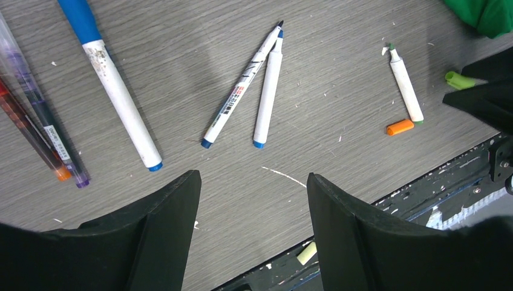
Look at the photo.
Given the gripper's current pointing direction, how far ahead of the fingertips is the blue pen cap @ (79, 17)? Answer in a sentence.
The gripper's remaining advance to be level with the blue pen cap @ (79, 17) is 102 millimeters.
sideways move needed to align with the orange cap @ (403, 125)? Answer in a sentence.
The horizontal offset in the image from the tool tip to the orange cap @ (403, 125) is 180 millimeters right.
Does the blue pen cap @ (79, 17) lie left or right of the jaws? Answer in a sentence.
For alignment with the blue pen cap @ (79, 17), the direction of travel is left.
What's the along-axis gap between the gripper tips and the orange cap @ (403, 125)? Answer in a sentence.
The axial distance from the jaws to the orange cap @ (403, 125) is 139 millimeters.
